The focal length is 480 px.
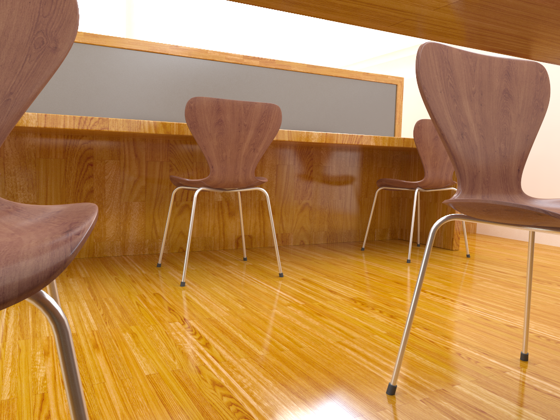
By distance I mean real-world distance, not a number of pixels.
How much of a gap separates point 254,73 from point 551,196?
1965 millimetres

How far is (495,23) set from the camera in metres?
0.37

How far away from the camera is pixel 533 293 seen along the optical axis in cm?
180

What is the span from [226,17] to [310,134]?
6.49 metres

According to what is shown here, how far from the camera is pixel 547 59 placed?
0.49 metres

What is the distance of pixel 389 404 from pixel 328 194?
1.96 meters

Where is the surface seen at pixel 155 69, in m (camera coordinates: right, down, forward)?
(-0.60, -0.68, 2.35)

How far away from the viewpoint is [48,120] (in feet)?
5.60

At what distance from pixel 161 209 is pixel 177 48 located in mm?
793

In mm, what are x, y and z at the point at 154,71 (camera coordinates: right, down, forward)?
(-607, -668, 2346)

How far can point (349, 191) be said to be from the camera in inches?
114

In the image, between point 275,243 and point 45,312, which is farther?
point 275,243

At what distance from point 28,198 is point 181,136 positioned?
733 mm

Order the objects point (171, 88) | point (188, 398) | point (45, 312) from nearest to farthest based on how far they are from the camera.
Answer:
1. point (45, 312)
2. point (188, 398)
3. point (171, 88)

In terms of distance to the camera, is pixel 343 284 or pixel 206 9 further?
pixel 206 9

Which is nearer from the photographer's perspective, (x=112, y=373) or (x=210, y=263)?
(x=112, y=373)

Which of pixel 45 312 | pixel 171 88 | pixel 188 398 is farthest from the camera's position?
pixel 171 88

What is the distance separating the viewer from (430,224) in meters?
2.85

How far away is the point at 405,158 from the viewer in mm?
3032

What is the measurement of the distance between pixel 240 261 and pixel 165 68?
101 centimetres

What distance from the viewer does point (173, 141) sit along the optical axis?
2373 millimetres

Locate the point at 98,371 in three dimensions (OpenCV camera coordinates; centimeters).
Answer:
(-39, 34, 103)

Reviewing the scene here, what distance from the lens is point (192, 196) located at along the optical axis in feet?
8.02
